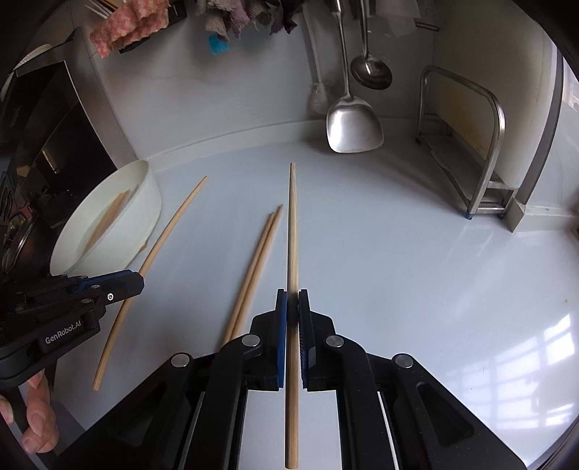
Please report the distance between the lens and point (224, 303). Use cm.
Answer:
22.3 centimetres.
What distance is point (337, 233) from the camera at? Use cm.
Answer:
25.3 centimetres.
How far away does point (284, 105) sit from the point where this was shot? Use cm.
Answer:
36.8 centimetres.
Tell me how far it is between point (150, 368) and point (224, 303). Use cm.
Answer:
12.1 centimetres.
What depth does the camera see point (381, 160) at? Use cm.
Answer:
33.0 centimetres.
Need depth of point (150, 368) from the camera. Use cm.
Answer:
18.4 centimetres.
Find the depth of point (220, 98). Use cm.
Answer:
35.6 centimetres.
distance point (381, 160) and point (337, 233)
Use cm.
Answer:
17.9 centimetres.
